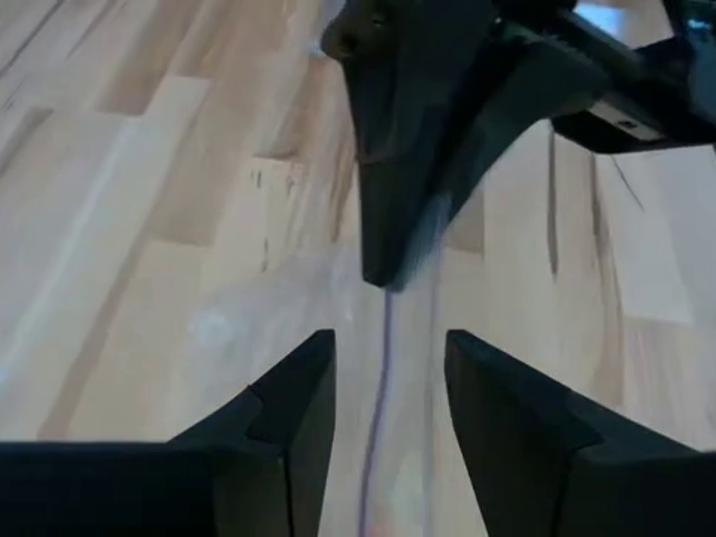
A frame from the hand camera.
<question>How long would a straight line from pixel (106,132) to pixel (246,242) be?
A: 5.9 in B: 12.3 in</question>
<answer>A</answer>
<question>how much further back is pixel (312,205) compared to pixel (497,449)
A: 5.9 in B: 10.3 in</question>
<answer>B</answer>
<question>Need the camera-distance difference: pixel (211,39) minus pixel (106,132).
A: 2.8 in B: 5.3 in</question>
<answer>A</answer>
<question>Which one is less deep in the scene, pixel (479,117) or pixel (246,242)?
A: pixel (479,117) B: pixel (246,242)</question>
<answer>A</answer>
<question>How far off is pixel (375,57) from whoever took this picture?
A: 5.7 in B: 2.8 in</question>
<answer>A</answer>
